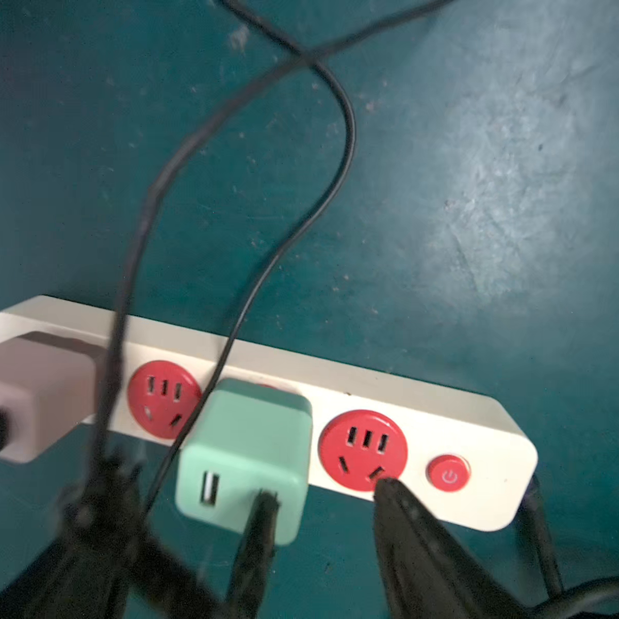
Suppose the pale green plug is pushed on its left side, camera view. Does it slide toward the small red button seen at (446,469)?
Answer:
yes
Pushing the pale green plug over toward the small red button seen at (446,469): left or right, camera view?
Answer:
right
